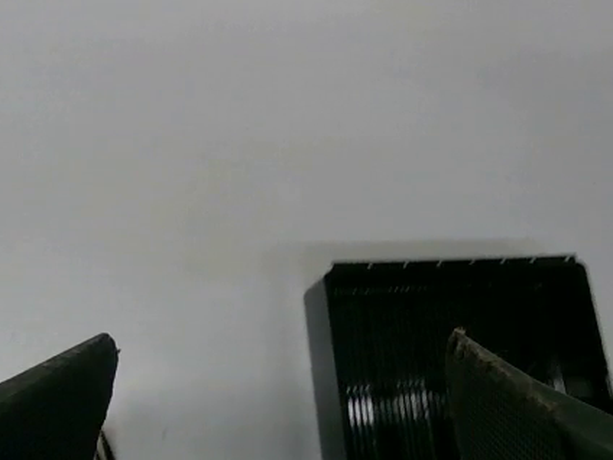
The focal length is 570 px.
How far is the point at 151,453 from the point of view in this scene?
350 millimetres

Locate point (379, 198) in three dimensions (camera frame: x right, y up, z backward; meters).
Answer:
(0.059, 0.024, -0.463)

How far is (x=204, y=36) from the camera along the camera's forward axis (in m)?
0.47

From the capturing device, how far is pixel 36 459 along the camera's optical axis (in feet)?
0.32

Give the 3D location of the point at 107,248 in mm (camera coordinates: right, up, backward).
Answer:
(-136, -13, -387)

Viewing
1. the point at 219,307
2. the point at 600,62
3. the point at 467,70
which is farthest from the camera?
the point at 600,62

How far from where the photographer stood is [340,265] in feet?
1.25

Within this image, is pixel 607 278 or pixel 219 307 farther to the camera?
pixel 607 278

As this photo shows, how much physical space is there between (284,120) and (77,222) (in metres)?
0.18

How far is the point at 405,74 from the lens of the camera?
513mm

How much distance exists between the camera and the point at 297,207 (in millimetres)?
439

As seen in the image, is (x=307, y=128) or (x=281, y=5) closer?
(x=307, y=128)

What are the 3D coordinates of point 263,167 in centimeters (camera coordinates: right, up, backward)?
(-3.3, 4.8, -44.2)

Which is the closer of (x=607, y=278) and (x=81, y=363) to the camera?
(x=81, y=363)

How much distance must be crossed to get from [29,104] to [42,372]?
0.35m

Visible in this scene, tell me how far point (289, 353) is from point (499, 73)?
0.34 meters

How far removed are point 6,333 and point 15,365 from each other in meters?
0.02

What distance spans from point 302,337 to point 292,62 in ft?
0.75

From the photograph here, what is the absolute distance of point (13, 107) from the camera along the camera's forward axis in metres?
0.40

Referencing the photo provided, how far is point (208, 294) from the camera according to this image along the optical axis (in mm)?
396

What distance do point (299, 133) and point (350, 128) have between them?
0.148ft

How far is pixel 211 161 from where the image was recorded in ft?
1.42

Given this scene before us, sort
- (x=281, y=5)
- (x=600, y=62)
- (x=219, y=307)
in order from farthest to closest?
(x=600, y=62), (x=281, y=5), (x=219, y=307)
